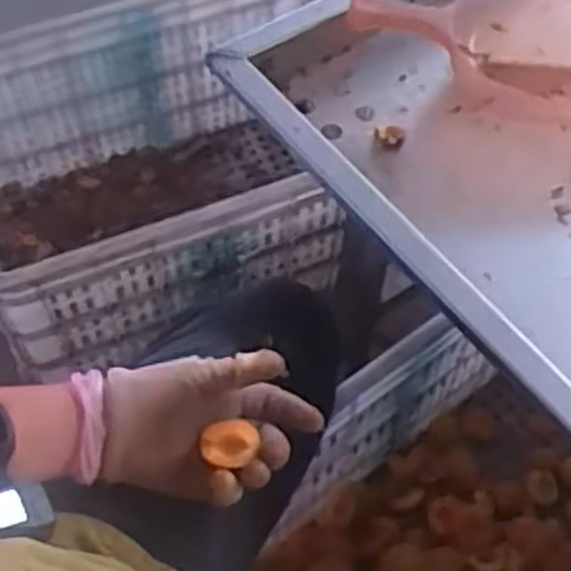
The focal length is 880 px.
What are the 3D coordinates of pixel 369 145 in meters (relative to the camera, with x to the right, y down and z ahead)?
(0.077, -0.128, 0.797)

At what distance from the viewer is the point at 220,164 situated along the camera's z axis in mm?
1309

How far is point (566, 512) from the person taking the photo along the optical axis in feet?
3.388

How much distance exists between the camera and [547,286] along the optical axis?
0.722 meters

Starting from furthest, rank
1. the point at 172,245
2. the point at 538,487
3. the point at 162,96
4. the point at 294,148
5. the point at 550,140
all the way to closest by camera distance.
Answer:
the point at 162,96 > the point at 538,487 > the point at 172,245 > the point at 550,140 > the point at 294,148

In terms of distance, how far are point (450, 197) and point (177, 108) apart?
1.938 feet

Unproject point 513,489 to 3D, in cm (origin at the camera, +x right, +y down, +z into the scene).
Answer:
(25.9, 23.1, 100.8)

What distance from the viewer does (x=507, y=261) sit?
745 mm

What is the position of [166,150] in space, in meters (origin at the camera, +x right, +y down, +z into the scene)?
(-0.178, -0.202, 1.310)

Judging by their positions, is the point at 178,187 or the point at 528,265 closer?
the point at 528,265

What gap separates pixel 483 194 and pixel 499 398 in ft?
1.253

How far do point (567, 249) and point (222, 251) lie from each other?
38.8 centimetres

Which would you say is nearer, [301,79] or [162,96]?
[301,79]

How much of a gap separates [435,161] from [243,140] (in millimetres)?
576

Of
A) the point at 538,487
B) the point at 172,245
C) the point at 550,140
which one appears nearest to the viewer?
the point at 550,140

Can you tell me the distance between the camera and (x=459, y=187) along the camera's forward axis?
0.813 metres

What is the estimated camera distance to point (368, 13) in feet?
2.575

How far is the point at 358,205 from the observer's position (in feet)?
2.297

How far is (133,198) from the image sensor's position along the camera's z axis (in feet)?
4.087

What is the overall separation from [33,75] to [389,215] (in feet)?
2.101

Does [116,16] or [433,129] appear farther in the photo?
[116,16]

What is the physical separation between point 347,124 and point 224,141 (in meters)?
0.589

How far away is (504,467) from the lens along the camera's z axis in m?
1.030
